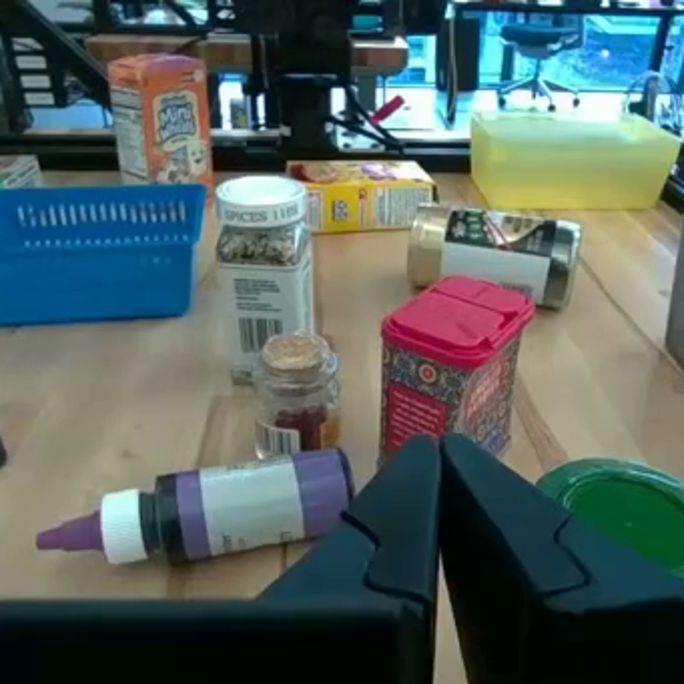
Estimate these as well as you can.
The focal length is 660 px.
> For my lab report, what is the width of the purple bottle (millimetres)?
Approximately 32 millimeters.
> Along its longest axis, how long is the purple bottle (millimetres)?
Approximately 120 millimeters.
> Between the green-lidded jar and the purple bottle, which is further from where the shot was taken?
The purple bottle.
